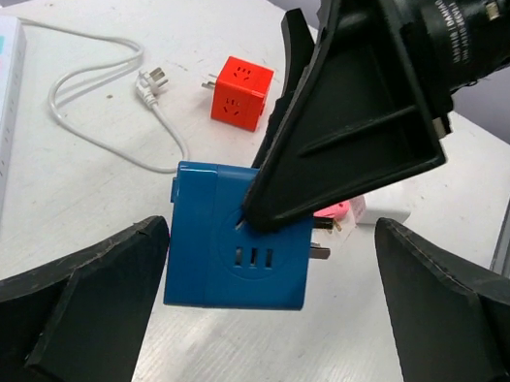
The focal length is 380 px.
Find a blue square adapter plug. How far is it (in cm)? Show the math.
Position in the image: (229, 266)
Edges: (235, 308), (245, 167)
Span in pixels = √((245 − 235)² + (308 − 167)²) = 141 px
True span ≈ 5.7 cm
Distance from the camera = focal length × true span / span in pixels = 380 × 5.7 / 141 = 15.4 cm
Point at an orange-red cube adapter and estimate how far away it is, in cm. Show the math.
Position in the image: (242, 84)
Edges: (230, 123), (250, 63)
Span in pixels = √((250 − 230)² + (123 − 63)²) = 63 px
True span ≈ 7.6 cm
Distance from the camera = focal length × true span / span in pixels = 380 × 7.6 / 63 = 45.8 cm
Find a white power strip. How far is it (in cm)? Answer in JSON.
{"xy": [3, 41], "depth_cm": 42.4}
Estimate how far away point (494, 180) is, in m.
0.550
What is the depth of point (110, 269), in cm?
10.2
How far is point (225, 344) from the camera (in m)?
0.319
